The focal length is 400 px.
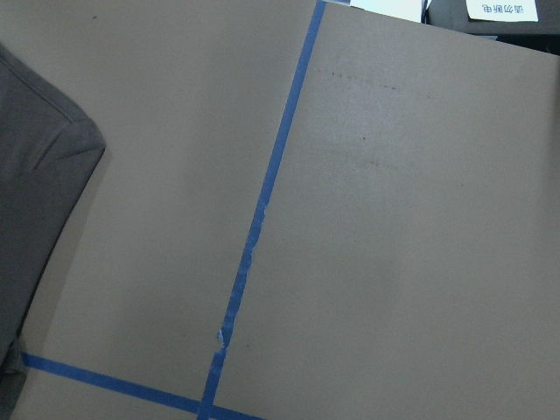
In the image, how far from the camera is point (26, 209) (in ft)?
1.207

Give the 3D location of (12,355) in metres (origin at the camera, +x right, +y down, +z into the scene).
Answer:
(-0.223, 0.122, 0.335)

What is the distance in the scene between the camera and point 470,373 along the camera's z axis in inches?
13.58

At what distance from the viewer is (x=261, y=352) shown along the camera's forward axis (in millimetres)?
345

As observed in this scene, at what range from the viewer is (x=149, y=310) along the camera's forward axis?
35.1 cm

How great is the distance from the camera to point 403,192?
0.377m

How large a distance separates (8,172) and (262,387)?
302 mm

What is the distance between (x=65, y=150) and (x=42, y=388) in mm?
209

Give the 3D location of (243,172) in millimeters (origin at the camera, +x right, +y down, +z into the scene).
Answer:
(-35, -34, 378)

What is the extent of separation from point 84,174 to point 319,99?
0.761 ft

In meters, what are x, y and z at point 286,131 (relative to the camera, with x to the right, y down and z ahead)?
(0.005, -0.074, 0.387)

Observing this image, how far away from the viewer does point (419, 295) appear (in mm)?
358

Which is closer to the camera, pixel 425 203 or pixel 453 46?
pixel 425 203

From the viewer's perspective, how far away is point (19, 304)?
34.8 cm

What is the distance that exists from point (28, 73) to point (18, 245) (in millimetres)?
169

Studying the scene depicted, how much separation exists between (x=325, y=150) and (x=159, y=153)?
0.514 ft

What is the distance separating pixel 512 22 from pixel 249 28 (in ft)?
0.971

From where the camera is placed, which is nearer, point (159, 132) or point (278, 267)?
point (278, 267)

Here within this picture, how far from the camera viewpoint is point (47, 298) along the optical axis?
0.352 metres

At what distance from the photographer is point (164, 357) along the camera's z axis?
34.3cm

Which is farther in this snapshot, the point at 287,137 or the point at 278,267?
the point at 287,137
